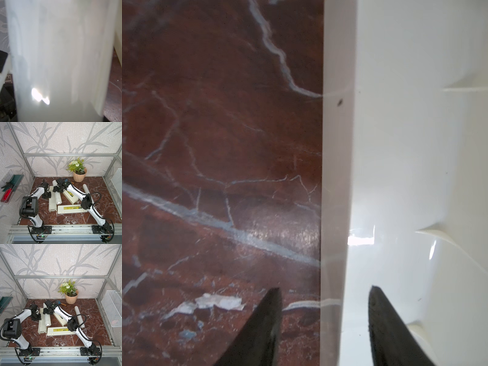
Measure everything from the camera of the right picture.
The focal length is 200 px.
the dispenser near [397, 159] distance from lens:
0.12 m.
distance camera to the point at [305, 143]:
0.12 m.
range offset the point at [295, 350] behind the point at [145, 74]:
0.06 m.
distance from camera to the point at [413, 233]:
0.14 m.
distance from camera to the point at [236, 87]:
0.11 m.
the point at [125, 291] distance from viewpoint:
0.15 m.
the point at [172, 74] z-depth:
0.11 m.
